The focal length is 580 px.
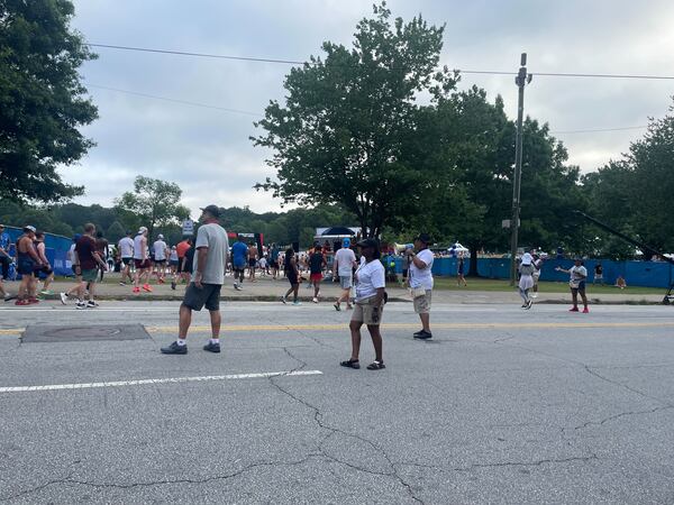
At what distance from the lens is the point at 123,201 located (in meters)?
75.1

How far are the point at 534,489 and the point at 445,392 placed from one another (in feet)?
7.72

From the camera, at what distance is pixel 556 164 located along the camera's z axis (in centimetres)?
4709

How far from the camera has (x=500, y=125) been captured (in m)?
45.8

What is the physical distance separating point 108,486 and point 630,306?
20485mm

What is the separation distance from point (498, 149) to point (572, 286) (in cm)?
3018

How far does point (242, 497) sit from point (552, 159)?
156ft

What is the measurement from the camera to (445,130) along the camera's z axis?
2869 centimetres

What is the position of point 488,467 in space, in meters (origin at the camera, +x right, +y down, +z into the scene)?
(1.06, 1.51, 4.03)

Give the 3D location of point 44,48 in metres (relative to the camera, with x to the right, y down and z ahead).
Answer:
(-11.62, -8.10, 22.84)

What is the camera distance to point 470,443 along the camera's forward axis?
4484 mm

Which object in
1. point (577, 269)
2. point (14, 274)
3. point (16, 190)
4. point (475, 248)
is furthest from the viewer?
point (475, 248)

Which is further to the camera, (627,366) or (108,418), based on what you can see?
(627,366)

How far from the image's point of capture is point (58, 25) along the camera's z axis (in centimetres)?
2291

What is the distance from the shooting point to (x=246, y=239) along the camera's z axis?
34938 mm

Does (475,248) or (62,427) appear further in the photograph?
(475,248)

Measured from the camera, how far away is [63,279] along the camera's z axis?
21000 mm

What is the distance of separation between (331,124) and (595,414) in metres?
24.3

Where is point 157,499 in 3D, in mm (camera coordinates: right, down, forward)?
(-1036, 1432, 3324)

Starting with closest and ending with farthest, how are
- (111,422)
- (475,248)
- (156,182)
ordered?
(111,422) → (475,248) → (156,182)

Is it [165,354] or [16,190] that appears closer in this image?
[165,354]

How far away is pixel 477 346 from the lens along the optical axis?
9.11 m

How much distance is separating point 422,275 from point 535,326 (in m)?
4.02
